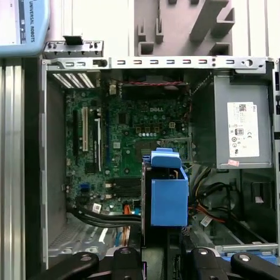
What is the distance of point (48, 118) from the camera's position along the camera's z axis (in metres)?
0.37

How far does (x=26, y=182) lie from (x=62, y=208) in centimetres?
15.6

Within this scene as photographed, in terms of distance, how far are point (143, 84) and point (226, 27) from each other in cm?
26.1

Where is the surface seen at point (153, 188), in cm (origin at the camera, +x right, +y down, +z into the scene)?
(0.7, 2.6, 12.3)

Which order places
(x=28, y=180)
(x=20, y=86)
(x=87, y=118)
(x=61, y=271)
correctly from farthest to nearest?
(x=20, y=86) > (x=87, y=118) > (x=28, y=180) > (x=61, y=271)

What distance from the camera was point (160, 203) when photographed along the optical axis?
12.2cm

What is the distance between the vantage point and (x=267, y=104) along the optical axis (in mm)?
322

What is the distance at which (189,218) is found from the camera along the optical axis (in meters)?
0.44

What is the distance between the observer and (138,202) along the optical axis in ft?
1.46

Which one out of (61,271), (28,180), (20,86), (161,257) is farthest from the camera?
(20,86)

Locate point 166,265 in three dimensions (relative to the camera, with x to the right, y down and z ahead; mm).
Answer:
(14, 70, 126)

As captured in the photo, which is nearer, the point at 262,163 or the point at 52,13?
the point at 262,163

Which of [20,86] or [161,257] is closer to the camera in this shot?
[161,257]

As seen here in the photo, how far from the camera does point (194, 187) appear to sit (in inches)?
17.53

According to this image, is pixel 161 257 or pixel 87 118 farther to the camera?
pixel 87 118

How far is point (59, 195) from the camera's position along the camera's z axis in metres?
0.42

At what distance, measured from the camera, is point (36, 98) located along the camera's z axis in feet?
1.01

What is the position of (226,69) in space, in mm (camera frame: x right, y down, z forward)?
(120, -98, 317)

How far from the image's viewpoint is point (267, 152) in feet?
1.04

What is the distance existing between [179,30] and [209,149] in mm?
276

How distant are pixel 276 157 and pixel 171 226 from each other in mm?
252

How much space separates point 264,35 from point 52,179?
518mm

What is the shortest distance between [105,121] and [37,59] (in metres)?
0.16
